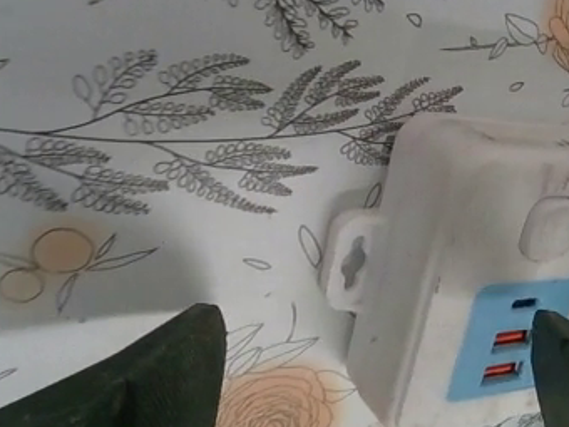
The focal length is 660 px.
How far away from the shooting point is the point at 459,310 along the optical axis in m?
0.147

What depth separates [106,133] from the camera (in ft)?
0.446

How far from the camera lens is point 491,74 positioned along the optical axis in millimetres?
160

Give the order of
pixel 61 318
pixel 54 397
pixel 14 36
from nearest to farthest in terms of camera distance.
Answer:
pixel 54 397 < pixel 14 36 < pixel 61 318

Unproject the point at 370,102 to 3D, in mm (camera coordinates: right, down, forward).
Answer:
(20, -26, 153)

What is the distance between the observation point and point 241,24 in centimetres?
13.6

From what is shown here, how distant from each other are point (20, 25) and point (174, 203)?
4.5cm

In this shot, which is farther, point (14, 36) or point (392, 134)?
point (392, 134)

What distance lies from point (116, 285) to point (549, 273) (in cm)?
10.1

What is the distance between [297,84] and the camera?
145 millimetres

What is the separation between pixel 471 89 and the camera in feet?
0.525

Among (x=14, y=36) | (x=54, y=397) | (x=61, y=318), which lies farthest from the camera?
(x=61, y=318)

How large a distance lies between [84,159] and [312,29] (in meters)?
0.054

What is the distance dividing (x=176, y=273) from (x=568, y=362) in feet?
0.286

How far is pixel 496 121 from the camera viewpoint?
164 millimetres

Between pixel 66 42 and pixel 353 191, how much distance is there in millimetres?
71

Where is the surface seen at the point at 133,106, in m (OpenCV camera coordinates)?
(-0.029, -0.021, 0.136)

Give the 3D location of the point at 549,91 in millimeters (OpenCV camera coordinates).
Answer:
(71, -33, 169)

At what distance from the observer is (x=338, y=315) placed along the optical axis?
0.176m

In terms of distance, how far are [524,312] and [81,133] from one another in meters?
0.108

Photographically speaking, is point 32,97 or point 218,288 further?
point 218,288

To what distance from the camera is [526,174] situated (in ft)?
0.447
